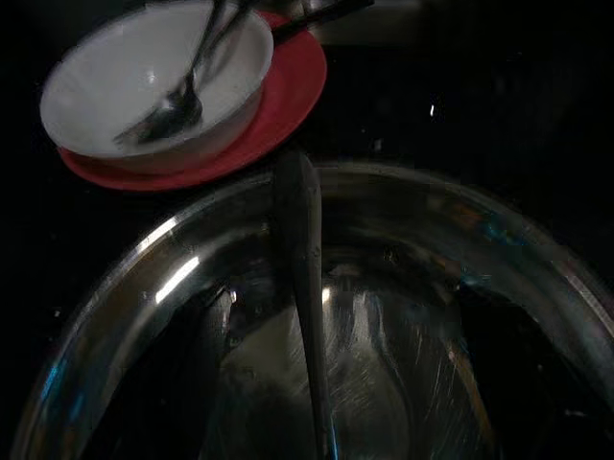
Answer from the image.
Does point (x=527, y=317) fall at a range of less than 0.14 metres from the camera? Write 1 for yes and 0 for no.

1

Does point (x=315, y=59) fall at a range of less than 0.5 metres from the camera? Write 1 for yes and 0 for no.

1

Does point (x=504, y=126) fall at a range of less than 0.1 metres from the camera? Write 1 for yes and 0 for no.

0

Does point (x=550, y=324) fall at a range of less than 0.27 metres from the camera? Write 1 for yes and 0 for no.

1

